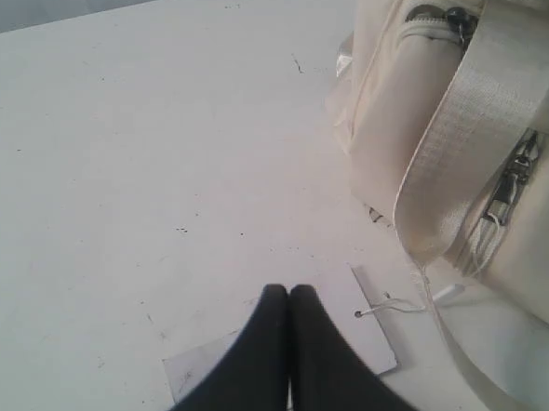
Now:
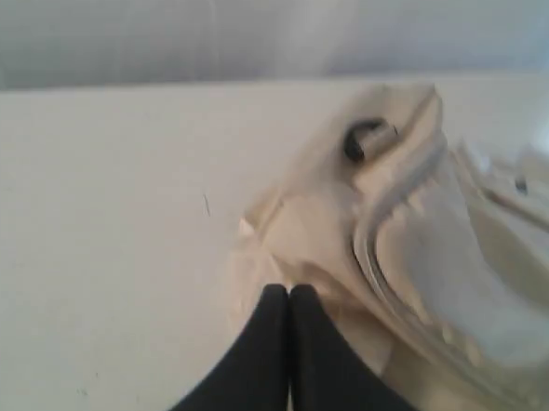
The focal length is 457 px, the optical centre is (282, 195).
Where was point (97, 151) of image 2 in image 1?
[177, 33]
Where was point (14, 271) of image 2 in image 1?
[97, 124]
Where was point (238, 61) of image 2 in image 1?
out of view
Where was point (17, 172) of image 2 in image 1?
[101, 57]
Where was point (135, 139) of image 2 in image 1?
[215, 20]
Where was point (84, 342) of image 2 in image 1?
[167, 172]
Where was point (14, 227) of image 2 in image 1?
[98, 94]
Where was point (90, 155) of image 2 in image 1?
[171, 37]
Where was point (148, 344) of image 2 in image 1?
[236, 168]
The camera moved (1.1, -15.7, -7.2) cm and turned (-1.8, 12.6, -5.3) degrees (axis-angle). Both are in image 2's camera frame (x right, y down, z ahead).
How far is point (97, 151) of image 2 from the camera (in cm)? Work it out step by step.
In image 1: (177, 33)
Lens distortion: small
Corrected for the turn = (177, 33) rotated by (1.8, -12.6, 5.3) degrees = (80, -11)
Parallax in y = -11 − 151 = -162 px
Pixels from centre = -11 − 195 = -206 px
Depth = (focal length × move down − pixels from centre × move ahead) / parallax = (457 × (-15.7) − (-206) × (-7.2)) / (-162) = (-7174.9 − 1483.2) / (-162) = -8658.1 / (-162) = 53.4 cm
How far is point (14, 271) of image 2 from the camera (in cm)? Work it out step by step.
In image 1: (97, 124)
Lens distortion: small
Corrected for the turn = (97, 124) rotated by (1.8, -12.6, 5.3) degrees = (-26, 75)
Parallax in y = 75 − 271 = -196 px
Pixels from centre = 75 − 195 = -120 px
Depth = (focal length × move down − pixels from centre × move ahead) / parallax = (457 × (-15.7) − (-120) × (-7.2)) / (-196) = (-7174.9 − 864) / (-196) = -8038.9 / (-196) = 41.0 cm
